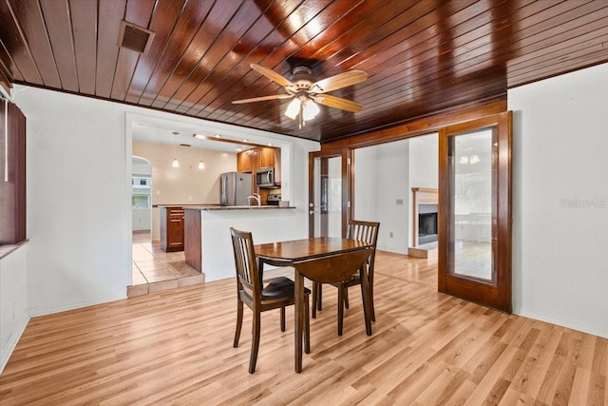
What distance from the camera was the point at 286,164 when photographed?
4828mm

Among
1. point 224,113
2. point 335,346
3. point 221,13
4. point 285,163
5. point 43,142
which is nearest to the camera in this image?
point 221,13

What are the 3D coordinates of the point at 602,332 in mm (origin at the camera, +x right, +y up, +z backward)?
(2475, -1070, -2262)

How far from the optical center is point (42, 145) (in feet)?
8.87

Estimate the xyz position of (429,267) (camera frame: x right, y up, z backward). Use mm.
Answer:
(2080, -1068, -4512)

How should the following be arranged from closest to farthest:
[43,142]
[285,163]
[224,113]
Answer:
[43,142], [224,113], [285,163]

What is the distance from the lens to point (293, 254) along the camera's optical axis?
2002 mm

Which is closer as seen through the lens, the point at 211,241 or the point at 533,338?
the point at 533,338

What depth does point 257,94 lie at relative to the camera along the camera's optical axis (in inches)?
114

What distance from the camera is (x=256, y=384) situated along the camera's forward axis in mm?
1688

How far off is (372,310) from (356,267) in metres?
0.62

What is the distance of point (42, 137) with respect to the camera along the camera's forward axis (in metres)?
2.70

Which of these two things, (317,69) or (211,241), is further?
(211,241)

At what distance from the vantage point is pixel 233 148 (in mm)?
6863

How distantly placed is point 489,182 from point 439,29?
185 centimetres

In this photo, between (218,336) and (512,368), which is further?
(218,336)

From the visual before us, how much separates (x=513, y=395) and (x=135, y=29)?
10.7ft

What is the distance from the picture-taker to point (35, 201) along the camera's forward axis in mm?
2672

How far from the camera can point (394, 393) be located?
162 cm

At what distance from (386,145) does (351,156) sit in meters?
1.90

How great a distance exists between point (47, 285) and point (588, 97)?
5.26 metres

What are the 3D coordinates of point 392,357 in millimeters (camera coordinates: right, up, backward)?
(643, -1120, -1975)

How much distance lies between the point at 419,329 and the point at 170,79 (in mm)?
3199
